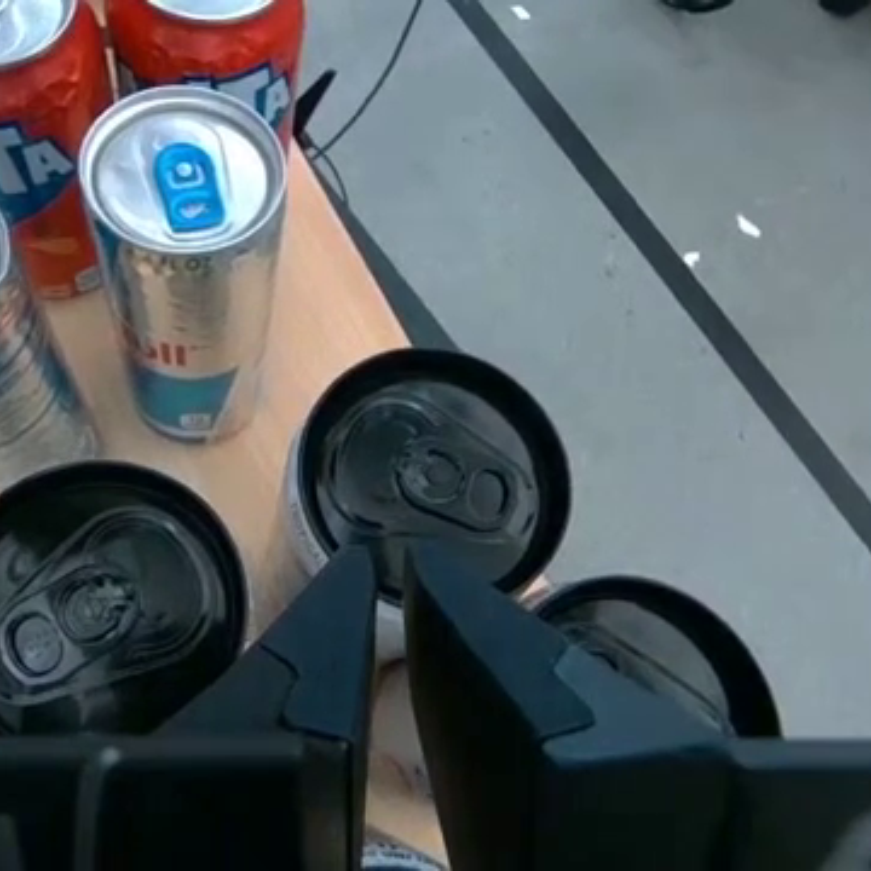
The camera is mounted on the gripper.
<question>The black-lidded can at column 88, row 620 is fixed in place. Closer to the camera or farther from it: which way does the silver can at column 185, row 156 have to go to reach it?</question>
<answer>Closer.</answer>
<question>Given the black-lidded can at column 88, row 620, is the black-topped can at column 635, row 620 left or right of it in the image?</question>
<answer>Right.</answer>
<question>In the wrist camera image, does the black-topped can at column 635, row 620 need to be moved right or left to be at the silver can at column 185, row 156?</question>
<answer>Left.</answer>
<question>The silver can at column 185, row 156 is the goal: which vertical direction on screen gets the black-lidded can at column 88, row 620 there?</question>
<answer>Up.</answer>
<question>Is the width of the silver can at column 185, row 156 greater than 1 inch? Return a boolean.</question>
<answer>True</answer>
